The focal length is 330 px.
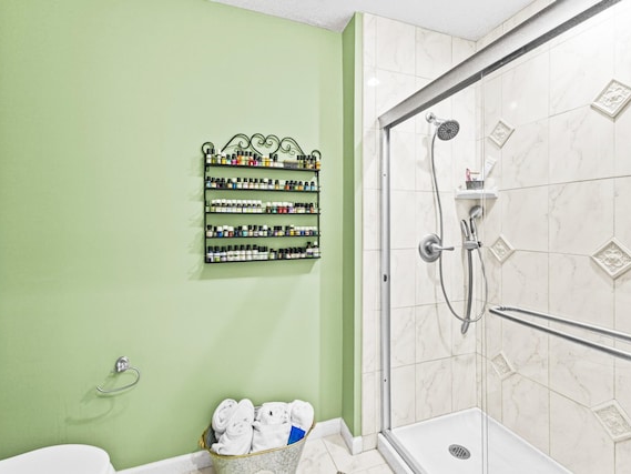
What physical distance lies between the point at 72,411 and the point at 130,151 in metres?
1.19

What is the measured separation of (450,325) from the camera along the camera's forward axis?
57.7 inches

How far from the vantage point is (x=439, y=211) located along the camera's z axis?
1.46 metres

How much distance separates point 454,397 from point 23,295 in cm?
193

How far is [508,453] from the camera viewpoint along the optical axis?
1.19 metres

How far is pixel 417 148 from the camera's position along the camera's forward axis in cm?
156

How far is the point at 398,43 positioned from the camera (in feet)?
5.95

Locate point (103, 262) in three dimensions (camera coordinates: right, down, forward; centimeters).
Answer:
(-96, 12, 151)

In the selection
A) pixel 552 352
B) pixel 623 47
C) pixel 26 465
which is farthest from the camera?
pixel 26 465

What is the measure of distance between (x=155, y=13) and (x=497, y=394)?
2.24 metres

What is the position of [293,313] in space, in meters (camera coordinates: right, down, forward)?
(-0.12, 0.42, 1.79)

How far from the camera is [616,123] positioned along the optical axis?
867mm

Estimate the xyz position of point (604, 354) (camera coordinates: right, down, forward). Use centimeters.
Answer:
(85, 34, 92)

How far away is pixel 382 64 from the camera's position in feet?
5.84

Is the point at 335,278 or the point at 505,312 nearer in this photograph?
the point at 505,312

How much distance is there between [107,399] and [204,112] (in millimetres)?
1423

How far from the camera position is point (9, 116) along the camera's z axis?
4.57ft

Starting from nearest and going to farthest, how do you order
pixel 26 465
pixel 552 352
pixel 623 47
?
pixel 623 47 → pixel 552 352 → pixel 26 465

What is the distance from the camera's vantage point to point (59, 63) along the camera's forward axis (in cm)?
145

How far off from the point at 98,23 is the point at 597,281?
2.17 metres

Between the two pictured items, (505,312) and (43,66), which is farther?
(43,66)

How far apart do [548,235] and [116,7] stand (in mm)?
2020

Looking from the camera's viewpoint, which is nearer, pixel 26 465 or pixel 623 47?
pixel 623 47
